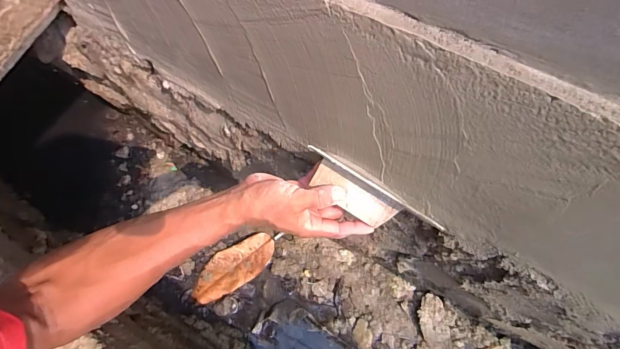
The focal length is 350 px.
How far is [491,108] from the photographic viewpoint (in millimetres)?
262

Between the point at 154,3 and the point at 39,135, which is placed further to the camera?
the point at 39,135

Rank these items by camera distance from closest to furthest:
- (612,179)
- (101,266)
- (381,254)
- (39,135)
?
(612,179), (101,266), (381,254), (39,135)

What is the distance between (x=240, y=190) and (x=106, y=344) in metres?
0.241

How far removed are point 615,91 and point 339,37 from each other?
0.195 metres

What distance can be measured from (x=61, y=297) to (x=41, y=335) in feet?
0.111

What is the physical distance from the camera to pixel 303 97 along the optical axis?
15.46 inches

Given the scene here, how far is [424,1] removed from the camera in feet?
0.815

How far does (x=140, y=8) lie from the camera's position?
453 millimetres

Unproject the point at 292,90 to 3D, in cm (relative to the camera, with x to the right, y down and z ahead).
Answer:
(-2.0, -9.5, 39.3)

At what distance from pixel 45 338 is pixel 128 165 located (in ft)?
2.196

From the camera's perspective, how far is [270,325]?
29.68 inches

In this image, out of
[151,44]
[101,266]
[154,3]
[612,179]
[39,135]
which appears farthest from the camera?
[39,135]

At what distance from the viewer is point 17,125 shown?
3.006 ft

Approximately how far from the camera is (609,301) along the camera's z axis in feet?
1.132

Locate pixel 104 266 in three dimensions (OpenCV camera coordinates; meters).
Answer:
(-0.204, 0.092, 0.345)

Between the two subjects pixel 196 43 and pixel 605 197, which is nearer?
pixel 605 197

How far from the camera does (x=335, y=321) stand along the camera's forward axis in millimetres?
753

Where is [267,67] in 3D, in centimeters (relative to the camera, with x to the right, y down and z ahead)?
(-4.7, -11.9, 38.6)

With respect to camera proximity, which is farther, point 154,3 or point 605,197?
point 154,3

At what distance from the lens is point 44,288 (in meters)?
0.329

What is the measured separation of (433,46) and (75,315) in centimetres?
39.6

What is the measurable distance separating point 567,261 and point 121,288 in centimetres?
44.6
